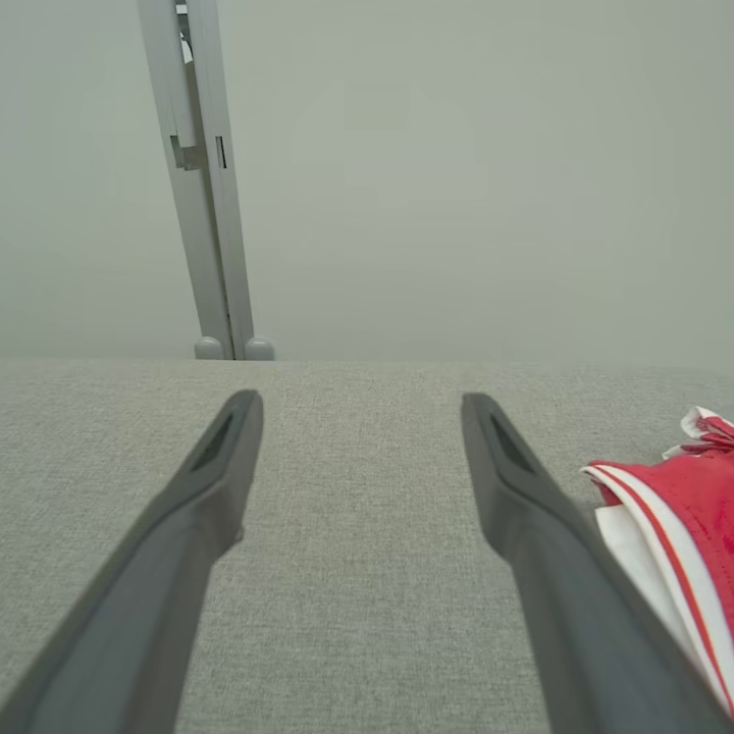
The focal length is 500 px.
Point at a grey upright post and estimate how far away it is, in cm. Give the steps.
Position in the image: (202, 184)
Edge pixels: (172, 185), (235, 175)
Span in pixels = √((235 − 172)² + (185 − 175)²) = 64 px
Real span ≈ 7.9 cm
Distance = focal length × real span ÷ span in pixels = 500 × 7.9 ÷ 64 = 61.7 cm
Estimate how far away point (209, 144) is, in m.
0.585
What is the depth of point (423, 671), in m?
0.192
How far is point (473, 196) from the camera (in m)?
0.604
